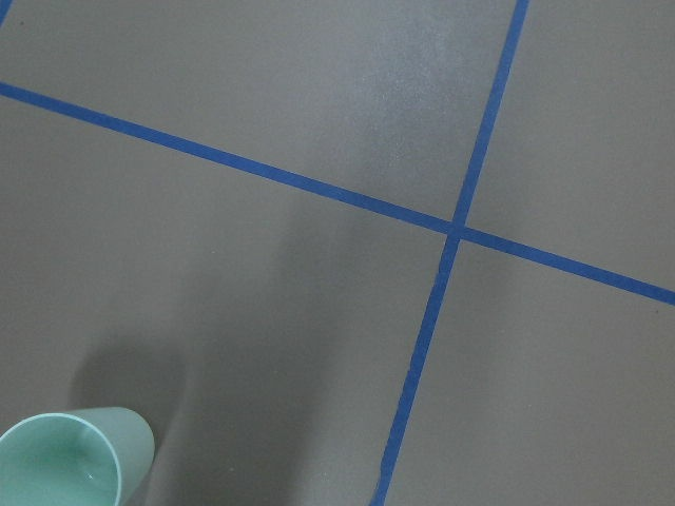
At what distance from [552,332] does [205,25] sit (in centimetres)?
36.2

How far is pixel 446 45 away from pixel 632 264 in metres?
0.224

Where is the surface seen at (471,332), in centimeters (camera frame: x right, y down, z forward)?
(9.9, 6.0, 36.1)

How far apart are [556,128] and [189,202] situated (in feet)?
0.960

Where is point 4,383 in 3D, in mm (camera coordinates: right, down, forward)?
(-241, 96, 351)

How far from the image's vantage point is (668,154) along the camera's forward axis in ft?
1.254

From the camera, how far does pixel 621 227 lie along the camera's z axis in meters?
0.373

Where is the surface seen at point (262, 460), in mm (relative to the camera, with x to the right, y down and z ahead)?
(-54, 149, 346)

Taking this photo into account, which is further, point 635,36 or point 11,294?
point 635,36

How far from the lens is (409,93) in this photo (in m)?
0.387

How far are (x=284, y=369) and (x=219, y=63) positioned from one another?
0.803ft

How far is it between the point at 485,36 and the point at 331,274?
23.1 cm

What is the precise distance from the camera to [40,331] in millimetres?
356

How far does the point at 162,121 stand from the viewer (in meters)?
0.381

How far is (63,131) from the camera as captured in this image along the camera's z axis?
0.378m

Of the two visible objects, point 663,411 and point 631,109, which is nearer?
point 663,411

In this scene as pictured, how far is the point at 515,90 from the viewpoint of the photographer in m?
0.388

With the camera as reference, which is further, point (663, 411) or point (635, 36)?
point (635, 36)

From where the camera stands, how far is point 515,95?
1.272 feet

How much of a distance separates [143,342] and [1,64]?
0.251 m

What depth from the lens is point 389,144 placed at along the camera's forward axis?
380mm
